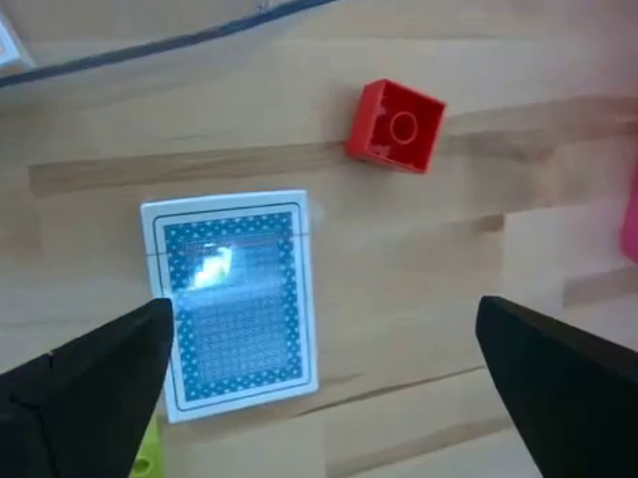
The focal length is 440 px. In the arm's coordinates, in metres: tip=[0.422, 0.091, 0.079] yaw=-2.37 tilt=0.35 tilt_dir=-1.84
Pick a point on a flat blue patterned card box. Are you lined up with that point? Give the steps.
Flat blue patterned card box: pixel (233, 302)
Going straight down, the gripper lands at: (260, 255)
Error right in the picture ≈ -0.011 m
Error up in the picture ≈ -0.019 m
Picture right, in the arm's axes = (cos(yaw), sin(yaw)) = (cos(-2.37), sin(-2.37)) = (-0.717, -0.697)
Picture up, in the arm's axes = (-sin(yaw), cos(yaw)) = (0.697, -0.717)
Move = error right × picture right + error up × picture up = -0.011 × (-0.717, -0.697) + (-0.019) × (0.697, -0.717) = (-0.005, 0.021) m
New position = tip + move = (0.422, 0.091) + (-0.005, 0.021) = (0.417, 0.112) m
Length of the move = √((-0.005)² + 0.021²) = 0.022 m
Lined up (within 0.02 m)? 0.022 ≥ 0.02, so no
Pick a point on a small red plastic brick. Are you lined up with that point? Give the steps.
Small red plastic brick: pixel (394, 125)
Going straight down, the gripper lands at: (260, 255)
Error right in the picture ≈ 0.061 m
Error up in the picture ≈ 0.053 m
Picture right, in the arm's axes = (cos(yaw), sin(yaw)) = (cos(-2.37), sin(-2.37)) = (-0.717, -0.697)
Picture up, in the arm's axes = (-sin(yaw), cos(yaw)) = (0.697, -0.717)
Move = error right × picture right + error up × picture up = 0.061 × (-0.717, -0.697) + 0.053 × (0.697, -0.717) = (-0.007, -0.081) m
New position = tip + move = (0.422, 0.091) + (-0.007, -0.081) = (0.415, 0.010) m
Length of the move = √((-0.007)² + (-0.081)²) = 0.081 m
Lined up (within 0.02 m)? 0.081 ≥ 0.02, so no
